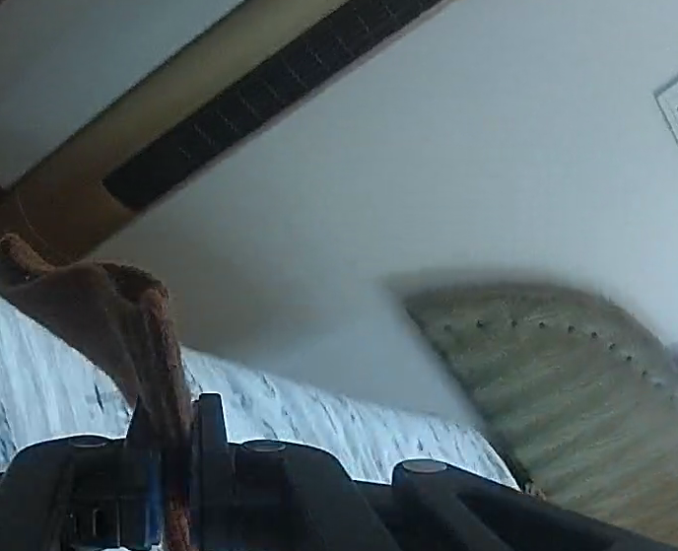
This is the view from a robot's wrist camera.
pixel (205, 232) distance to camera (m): 1.092
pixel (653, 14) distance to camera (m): 0.943
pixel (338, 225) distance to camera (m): 1.091
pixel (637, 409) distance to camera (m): 1.217
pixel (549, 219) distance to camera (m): 1.095
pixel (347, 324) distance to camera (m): 1.175
